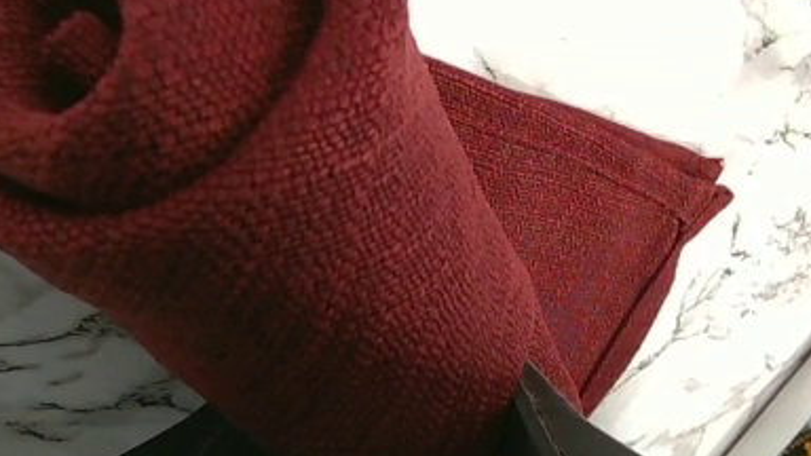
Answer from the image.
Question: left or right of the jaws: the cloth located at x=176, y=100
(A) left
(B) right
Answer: A

